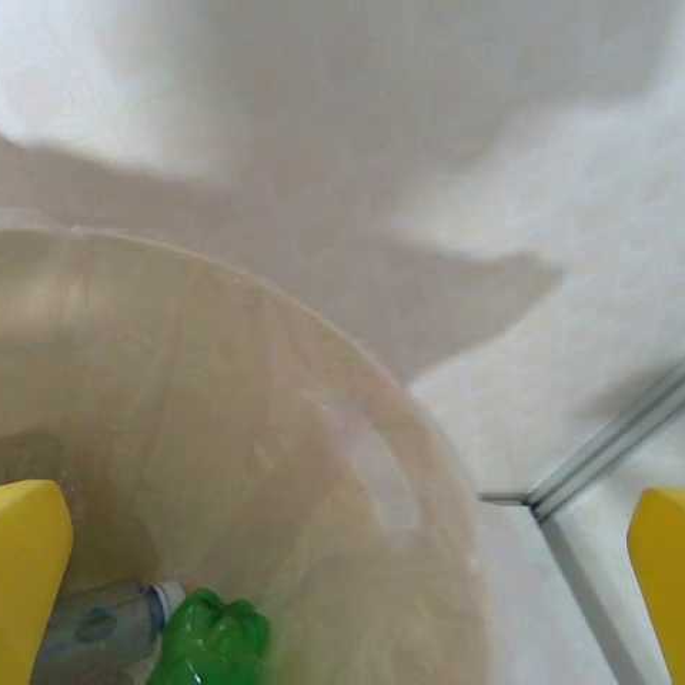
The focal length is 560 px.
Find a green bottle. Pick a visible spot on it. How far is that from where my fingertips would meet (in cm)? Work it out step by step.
Where the fingertips would meet: at (349, 514), depth ≈ 9.5 cm
Green bottle: at (213, 641), depth ≈ 32.7 cm
Forward = object depth − fingertip depth = 32.7 − 9.5 = 23.2 cm
Right of the fingertips ≈ -7.8 cm
Down from the fingertips ≈ 14.8 cm
Straight-line distance = √(forward² + right² + down²) = √(23.2² + (-7.8)² + 14.8²) = 28.6 cm
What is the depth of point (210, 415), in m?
0.33
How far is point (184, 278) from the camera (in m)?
0.28
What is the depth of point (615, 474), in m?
0.68
